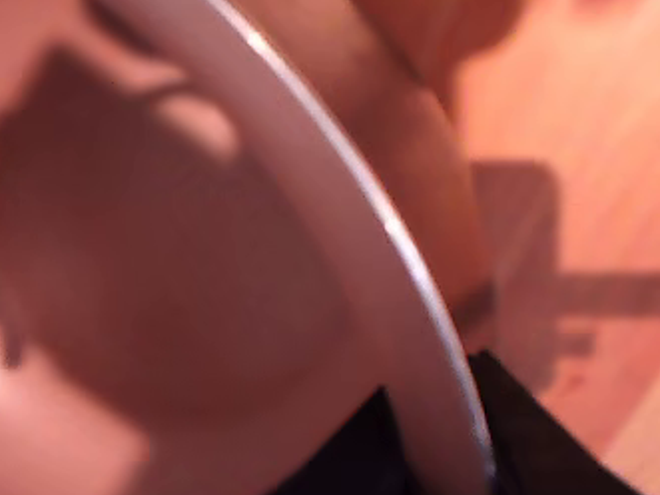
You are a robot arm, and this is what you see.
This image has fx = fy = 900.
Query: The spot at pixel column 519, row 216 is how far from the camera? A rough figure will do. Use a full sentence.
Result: In camera coordinates, the spot at pixel column 519, row 216 has a depth of 227 millimetres.
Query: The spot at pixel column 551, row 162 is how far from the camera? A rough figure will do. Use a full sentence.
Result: In camera coordinates, the spot at pixel column 551, row 162 has a depth of 219 millimetres.
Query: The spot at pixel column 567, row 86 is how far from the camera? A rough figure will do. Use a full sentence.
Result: In camera coordinates, the spot at pixel column 567, row 86 has a depth of 210 millimetres.
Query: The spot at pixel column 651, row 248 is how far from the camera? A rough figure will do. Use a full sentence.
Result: In camera coordinates, the spot at pixel column 651, row 248 has a depth of 225 millimetres.
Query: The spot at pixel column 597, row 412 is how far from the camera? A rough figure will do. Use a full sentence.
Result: In camera coordinates, the spot at pixel column 597, row 412 has a depth of 248 millimetres.
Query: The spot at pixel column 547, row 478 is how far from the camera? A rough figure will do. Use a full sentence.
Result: In camera coordinates, the spot at pixel column 547, row 478 has a depth of 93 millimetres.
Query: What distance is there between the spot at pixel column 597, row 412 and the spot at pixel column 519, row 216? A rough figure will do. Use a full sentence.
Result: The distance from the spot at pixel column 597, row 412 to the spot at pixel column 519, row 216 is 63 millimetres.
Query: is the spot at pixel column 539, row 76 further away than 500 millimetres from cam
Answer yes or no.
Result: no
